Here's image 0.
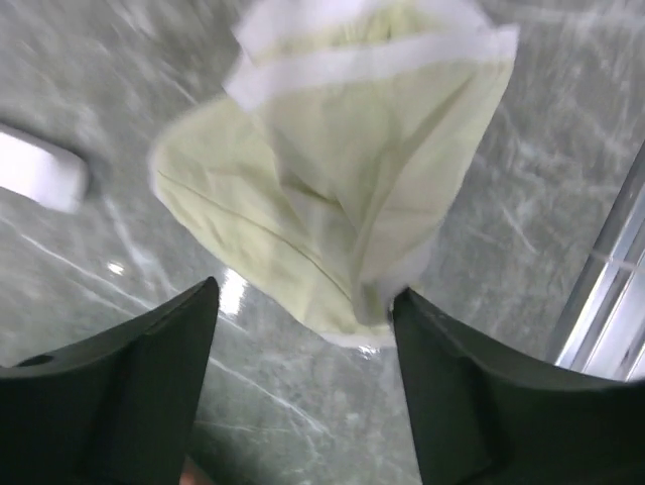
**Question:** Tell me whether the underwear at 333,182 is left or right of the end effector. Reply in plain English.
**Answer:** Pretty sure it's right.

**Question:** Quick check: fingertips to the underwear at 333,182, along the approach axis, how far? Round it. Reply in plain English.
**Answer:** About 0.05 m, forward only.

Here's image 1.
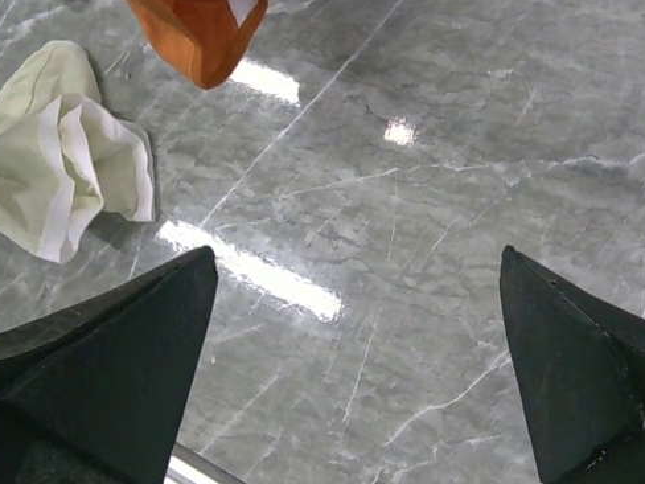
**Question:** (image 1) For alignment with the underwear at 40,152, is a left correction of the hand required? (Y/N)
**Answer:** Y

